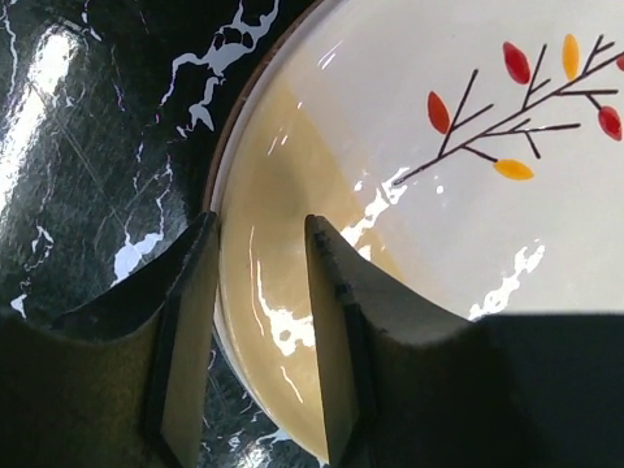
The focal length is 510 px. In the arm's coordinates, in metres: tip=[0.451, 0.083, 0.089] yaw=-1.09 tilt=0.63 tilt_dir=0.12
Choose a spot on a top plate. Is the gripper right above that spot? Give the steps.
Top plate: at (475, 107)
Going straight down, the gripper lands at: (263, 222)
Gap right in the picture ≈ 0.064 m
Gap up in the picture ≈ 0.034 m
Picture right, in the arm's axes = (cos(yaw), sin(yaw)) = (cos(-1.09), sin(-1.09)) = (0.462, -0.887)
Picture up, in the arm's axes = (-sin(yaw), cos(yaw)) = (0.887, 0.462)
Move = gap right × picture right + gap up × picture up = 0.064 × (0.462, -0.887) + 0.034 × (0.887, 0.462) = (0.060, -0.041) m
Target = tip + move = (0.451, 0.083) + (0.060, -0.041) = (0.511, 0.042) m
Distance to move = √(0.060² + (-0.041)²) = 0.073 m
Lined up (within 0.02 m)? 0.073 ≥ 0.02, so no
